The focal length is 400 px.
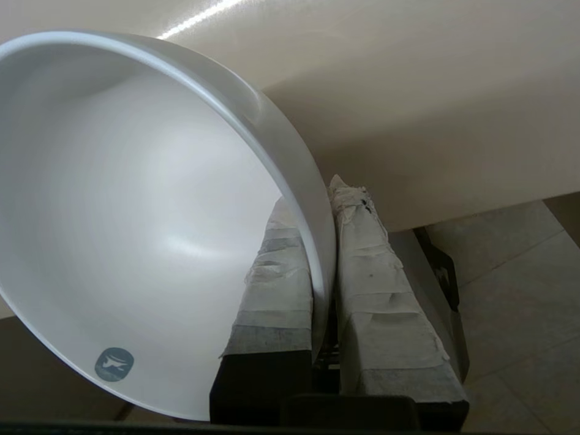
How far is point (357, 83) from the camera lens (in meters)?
0.200

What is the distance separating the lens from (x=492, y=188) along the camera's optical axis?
0.213 metres

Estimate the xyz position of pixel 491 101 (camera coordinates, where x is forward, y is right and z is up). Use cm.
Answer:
(19.3, 9.9, 5.7)

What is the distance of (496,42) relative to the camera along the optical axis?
180 millimetres

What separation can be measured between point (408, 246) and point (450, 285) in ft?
0.569

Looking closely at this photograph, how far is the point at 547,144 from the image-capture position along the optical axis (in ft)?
0.647

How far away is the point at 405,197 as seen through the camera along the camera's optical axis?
8.88 inches

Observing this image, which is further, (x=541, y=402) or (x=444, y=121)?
(x=541, y=402)

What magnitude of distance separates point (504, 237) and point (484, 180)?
1.077m

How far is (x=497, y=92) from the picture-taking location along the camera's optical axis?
0.191 metres

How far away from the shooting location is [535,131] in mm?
196

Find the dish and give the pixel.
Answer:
[108, 212]

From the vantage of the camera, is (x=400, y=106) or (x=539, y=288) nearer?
(x=400, y=106)

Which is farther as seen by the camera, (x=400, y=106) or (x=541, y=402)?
(x=541, y=402)

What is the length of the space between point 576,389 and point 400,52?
5.259ft

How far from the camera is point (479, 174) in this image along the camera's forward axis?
0.693ft

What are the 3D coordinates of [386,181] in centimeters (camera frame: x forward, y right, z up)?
(22.3, 5.4, 2.0)

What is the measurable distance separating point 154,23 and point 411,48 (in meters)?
0.135
